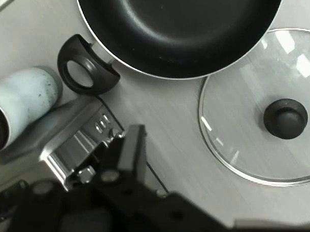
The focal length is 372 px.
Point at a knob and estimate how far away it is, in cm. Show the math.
Pixel: (285, 118)
Edge pixels: (263, 119), (307, 119)
Span in pixels = 307 − 263 = 44 px
True span ≈ 6.0 cm
Distance from the camera = focal length × true span / span in pixels = 372 × 6.0 / 44 = 50.7 cm
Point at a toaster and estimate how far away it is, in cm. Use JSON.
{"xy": [53, 140], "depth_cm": 48.1}
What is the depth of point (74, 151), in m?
0.50
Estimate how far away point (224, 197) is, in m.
0.63
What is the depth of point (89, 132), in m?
0.53
